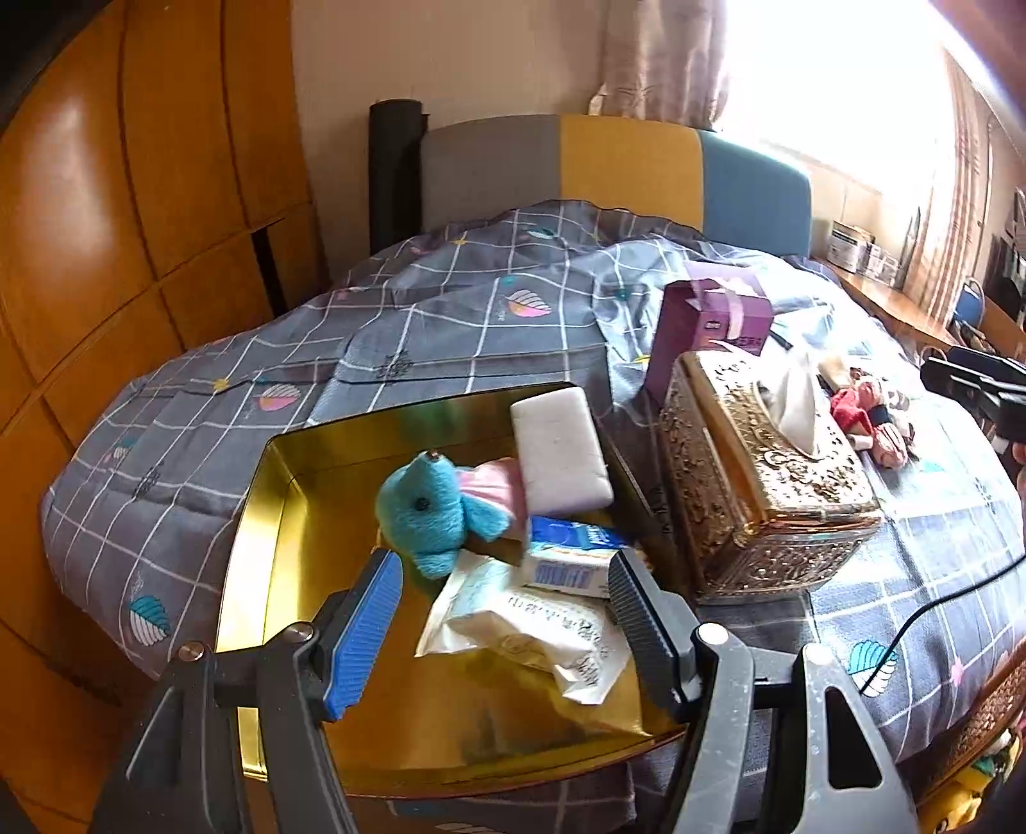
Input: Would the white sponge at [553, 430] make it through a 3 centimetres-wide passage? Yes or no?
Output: No.
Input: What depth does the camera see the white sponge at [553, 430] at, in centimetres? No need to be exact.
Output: It's roughly 28 centimetres from the lens.
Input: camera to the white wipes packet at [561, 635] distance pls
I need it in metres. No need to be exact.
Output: Depth: 0.18 metres.
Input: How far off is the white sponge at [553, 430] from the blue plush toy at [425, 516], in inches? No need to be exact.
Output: approx 4 inches
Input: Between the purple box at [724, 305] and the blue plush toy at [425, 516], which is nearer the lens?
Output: That's the blue plush toy.
